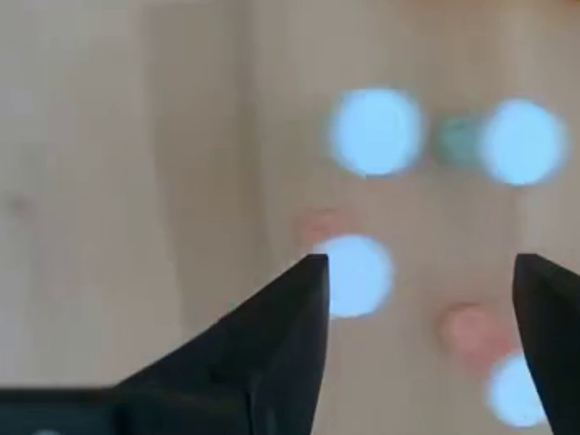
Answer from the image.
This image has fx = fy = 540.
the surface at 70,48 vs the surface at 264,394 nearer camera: surface at 264,394
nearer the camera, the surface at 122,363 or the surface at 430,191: surface at 430,191
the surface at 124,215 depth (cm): 26.4
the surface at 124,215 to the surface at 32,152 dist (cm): 4.8
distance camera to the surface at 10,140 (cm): 25.6
